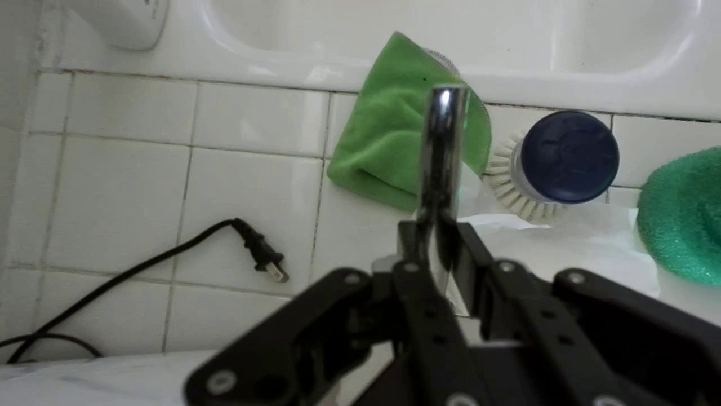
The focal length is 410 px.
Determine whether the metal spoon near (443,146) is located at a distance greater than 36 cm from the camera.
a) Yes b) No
b
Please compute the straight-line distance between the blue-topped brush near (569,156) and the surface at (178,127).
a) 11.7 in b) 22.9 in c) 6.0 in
a
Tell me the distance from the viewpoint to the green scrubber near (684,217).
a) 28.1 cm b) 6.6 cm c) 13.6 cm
a
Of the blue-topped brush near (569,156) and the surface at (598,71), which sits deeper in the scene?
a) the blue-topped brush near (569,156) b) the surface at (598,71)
b
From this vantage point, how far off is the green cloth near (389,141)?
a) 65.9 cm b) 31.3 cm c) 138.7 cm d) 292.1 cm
b
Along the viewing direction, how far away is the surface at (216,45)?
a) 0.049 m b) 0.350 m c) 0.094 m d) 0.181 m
b
